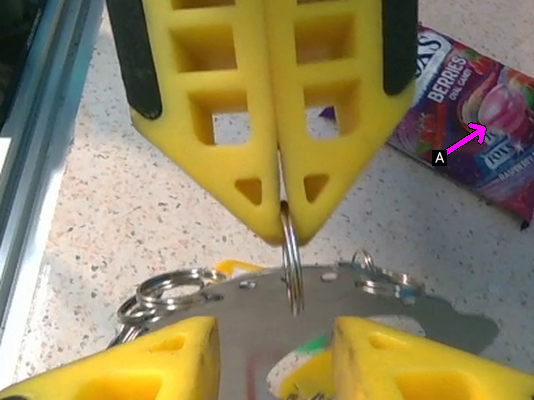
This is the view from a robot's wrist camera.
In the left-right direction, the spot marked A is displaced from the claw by 0.150 m right.
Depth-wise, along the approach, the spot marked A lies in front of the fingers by 0.266 m.
